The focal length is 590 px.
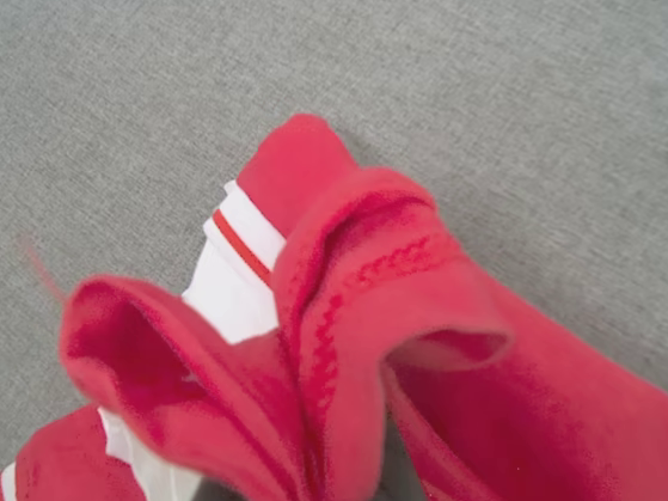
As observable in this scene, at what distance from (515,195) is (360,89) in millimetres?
64

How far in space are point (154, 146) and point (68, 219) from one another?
0.136 ft

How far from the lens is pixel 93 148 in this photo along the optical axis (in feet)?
0.713

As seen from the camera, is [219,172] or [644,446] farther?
[219,172]

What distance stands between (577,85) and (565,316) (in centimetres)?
7.7

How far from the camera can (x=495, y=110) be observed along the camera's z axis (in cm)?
19.9

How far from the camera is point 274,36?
22.0 centimetres

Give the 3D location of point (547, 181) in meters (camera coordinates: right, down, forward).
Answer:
(0.066, -0.021, 0.190)

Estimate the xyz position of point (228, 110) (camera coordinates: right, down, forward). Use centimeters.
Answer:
(-3.8, -5.0, 21.3)

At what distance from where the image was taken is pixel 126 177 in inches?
8.33

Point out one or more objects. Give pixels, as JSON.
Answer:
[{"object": "red fabric", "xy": [547, 496]}]

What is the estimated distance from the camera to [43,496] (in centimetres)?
17.4

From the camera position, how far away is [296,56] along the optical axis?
21.6 cm

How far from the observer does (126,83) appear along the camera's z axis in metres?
0.223

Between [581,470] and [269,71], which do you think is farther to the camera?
[269,71]

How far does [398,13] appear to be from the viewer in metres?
0.216

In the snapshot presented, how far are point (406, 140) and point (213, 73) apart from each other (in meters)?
0.077
